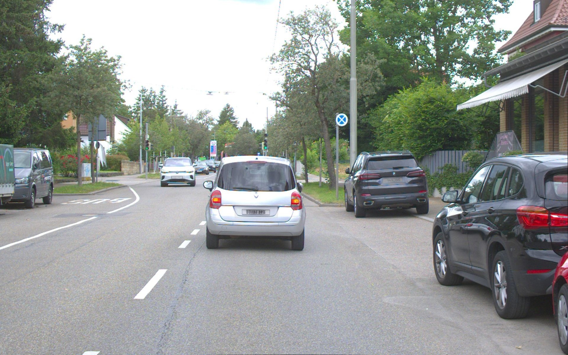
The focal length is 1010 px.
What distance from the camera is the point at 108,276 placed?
1298cm

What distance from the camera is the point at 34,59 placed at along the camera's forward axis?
175ft

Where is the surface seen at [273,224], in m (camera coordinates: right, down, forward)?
(-0.13, 0.79, 15.95)

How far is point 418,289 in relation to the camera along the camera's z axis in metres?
12.0

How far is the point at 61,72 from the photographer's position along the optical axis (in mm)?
47735

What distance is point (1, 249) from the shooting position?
16534 millimetres

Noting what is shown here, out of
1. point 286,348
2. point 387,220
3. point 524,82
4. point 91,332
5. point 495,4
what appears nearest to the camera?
point 286,348

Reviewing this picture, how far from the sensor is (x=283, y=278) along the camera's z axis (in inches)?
507

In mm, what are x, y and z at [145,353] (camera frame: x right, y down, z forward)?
(-1048, 1371, 7766)

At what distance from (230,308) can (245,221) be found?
5821mm

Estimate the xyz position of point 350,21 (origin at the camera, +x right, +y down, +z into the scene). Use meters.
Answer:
(2.95, -6.51, 43.55)

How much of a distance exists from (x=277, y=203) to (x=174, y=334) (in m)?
7.41

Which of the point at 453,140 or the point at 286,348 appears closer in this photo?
the point at 286,348

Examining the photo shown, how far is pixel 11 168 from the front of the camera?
2794 cm

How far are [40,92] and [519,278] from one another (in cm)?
4743

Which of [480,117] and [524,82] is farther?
[480,117]

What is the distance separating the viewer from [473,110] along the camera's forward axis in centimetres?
3662

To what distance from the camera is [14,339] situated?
27.6 ft

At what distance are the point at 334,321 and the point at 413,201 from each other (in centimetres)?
1691

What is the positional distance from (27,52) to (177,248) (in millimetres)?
39827

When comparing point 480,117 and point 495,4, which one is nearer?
point 480,117

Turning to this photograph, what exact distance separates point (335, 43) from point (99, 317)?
109ft

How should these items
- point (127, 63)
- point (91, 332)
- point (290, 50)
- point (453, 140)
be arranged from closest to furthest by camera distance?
point (91, 332) < point (453, 140) < point (290, 50) < point (127, 63)
